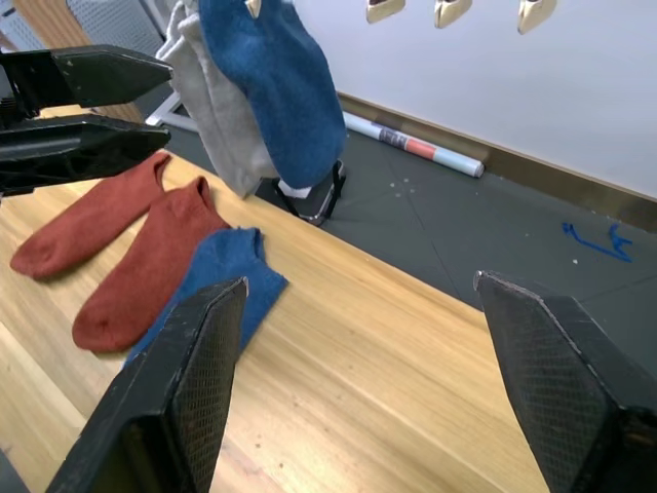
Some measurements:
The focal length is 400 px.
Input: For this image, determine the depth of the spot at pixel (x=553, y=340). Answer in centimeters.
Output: 7.0
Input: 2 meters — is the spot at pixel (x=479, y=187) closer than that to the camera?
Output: yes
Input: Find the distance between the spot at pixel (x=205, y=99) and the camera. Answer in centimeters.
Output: 33.4
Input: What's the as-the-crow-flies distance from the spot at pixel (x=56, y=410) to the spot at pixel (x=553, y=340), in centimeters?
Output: 37.3
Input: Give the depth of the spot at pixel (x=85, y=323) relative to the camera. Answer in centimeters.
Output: 34.3
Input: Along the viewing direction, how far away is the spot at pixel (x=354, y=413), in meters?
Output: 0.275
